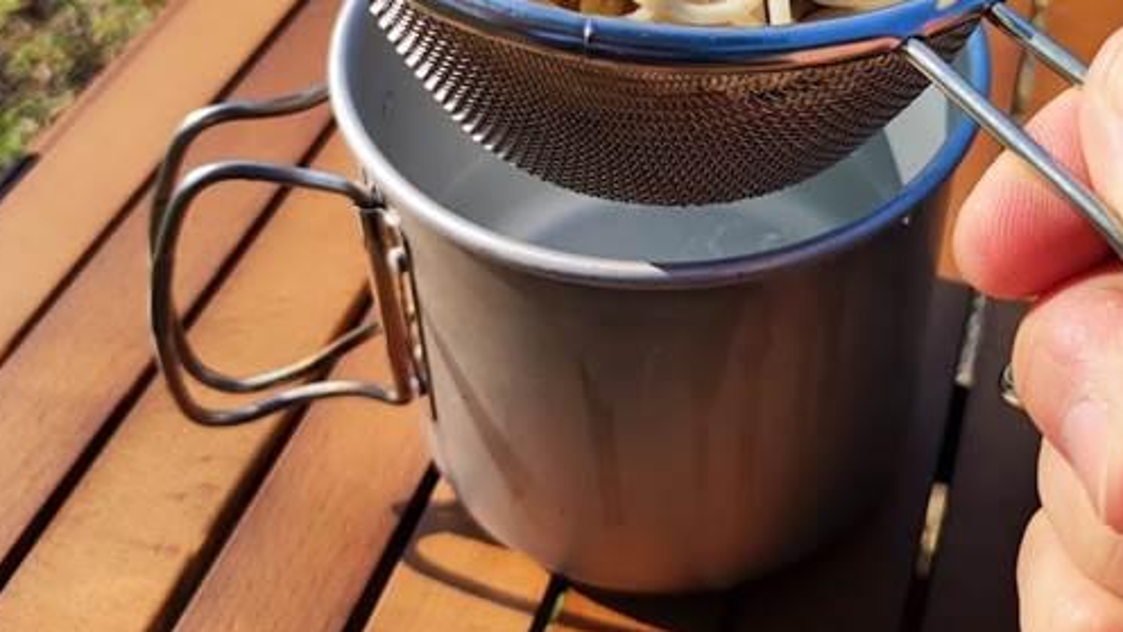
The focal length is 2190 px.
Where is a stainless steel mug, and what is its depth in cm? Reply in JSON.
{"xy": [607, 331], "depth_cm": 31.1}
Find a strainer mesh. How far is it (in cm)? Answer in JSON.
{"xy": [644, 103], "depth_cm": 30.1}
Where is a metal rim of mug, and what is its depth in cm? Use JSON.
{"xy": [596, 266], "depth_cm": 30.0}
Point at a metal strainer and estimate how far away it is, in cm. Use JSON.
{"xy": [696, 71], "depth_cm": 28.5}
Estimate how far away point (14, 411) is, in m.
0.373
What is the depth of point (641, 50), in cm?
28.1
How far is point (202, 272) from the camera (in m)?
0.408
